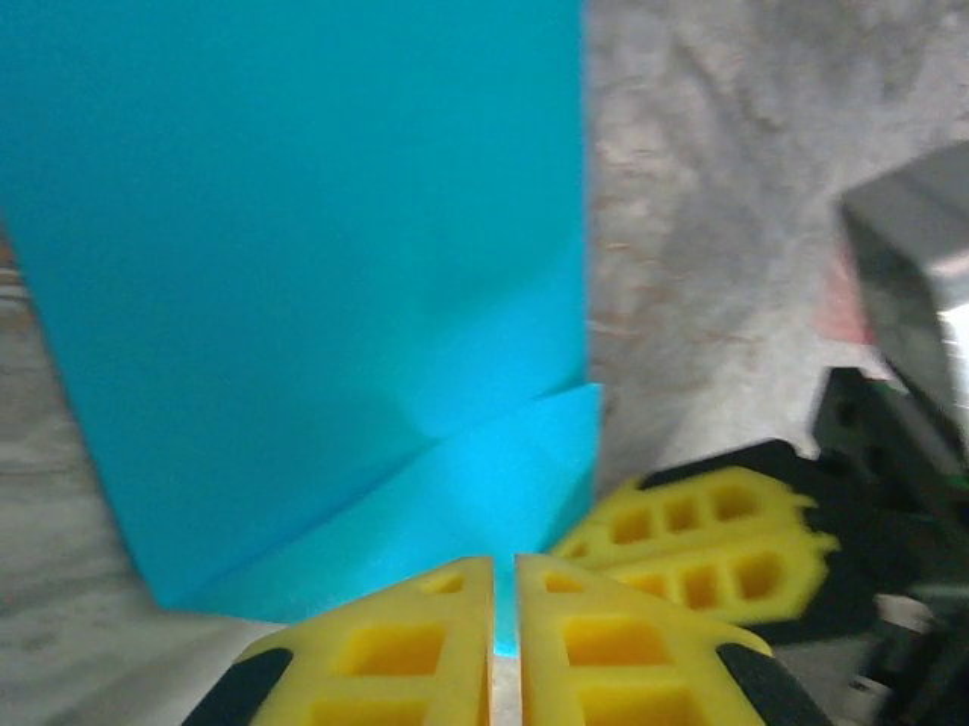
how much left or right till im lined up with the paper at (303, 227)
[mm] Around 29 mm to the left.
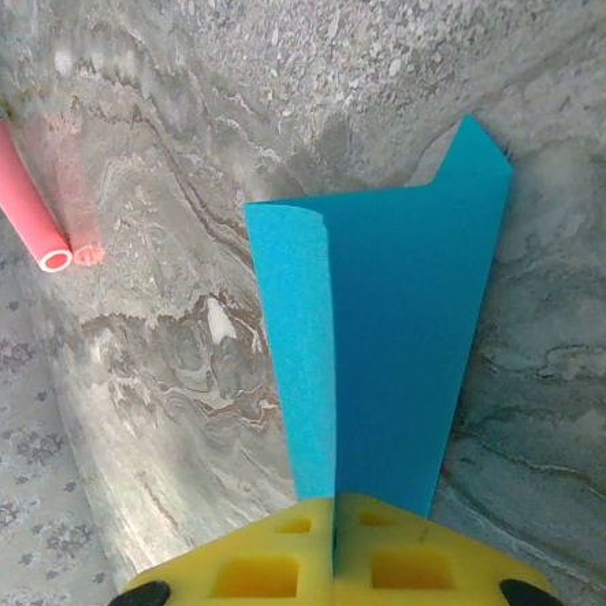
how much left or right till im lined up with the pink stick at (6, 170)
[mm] Around 226 mm to the left.
